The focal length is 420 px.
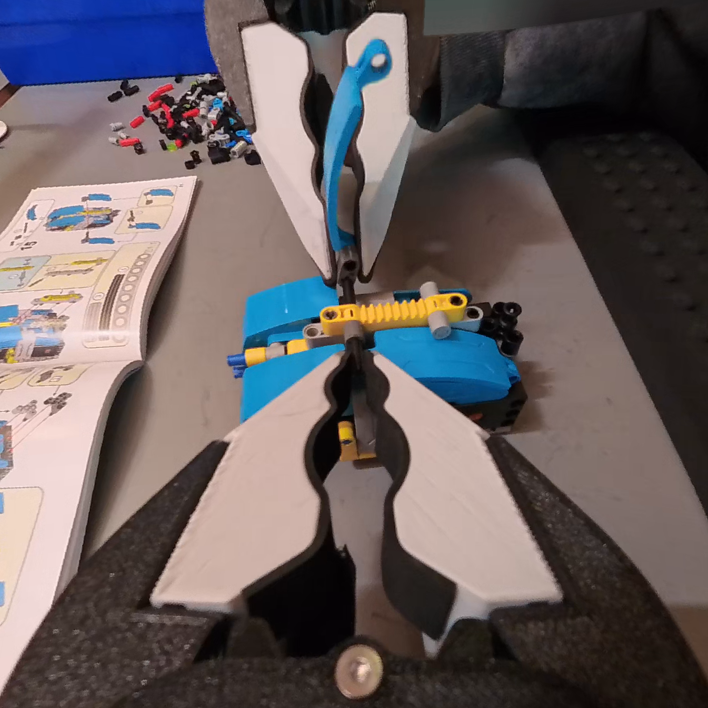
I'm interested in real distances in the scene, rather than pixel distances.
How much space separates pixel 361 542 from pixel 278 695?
0.128 meters

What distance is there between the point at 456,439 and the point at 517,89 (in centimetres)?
31.0

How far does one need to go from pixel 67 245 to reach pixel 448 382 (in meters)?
0.277

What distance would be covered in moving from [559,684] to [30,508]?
0.664 ft

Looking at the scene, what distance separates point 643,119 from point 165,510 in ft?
1.397

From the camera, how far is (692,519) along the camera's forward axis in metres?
0.165

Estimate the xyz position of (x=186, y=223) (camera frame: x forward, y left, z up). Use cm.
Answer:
(32.0, 11.9, 9.0)

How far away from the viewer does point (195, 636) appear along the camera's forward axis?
0.182 ft

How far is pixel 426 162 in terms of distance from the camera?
358mm

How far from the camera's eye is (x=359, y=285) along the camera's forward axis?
0.268 metres

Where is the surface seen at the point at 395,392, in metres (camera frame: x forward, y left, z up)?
(0.111, -0.011, -0.011)

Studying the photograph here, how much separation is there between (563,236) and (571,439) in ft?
0.515

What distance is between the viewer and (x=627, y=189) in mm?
284

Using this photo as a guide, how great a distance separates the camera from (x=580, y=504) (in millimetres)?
172

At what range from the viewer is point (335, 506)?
178 millimetres

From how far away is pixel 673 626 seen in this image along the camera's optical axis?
5.5 cm

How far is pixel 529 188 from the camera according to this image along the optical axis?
328 millimetres

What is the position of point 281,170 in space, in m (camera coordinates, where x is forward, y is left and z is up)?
(0.177, 0.028, 0.071)
